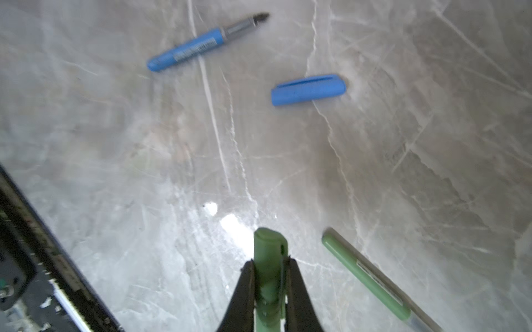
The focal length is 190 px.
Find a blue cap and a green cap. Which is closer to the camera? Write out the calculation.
Blue cap: pixel (307, 89), depth ~ 14.8 cm
Green cap: pixel (269, 249), depth ~ 8.3 cm
Depths: 8.3 < 14.8
Answer: green cap
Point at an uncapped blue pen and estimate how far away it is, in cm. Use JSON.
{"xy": [201, 43], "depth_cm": 16.6}
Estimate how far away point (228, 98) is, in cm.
17.3
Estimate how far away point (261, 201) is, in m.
0.17
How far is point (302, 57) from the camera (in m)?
0.16
